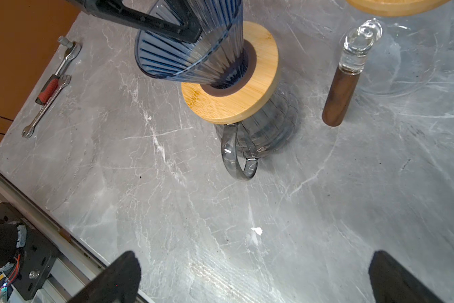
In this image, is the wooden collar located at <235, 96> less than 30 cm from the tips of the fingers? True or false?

true

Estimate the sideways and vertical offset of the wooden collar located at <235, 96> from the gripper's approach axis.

1.7 cm to the left / 2.3 cm up

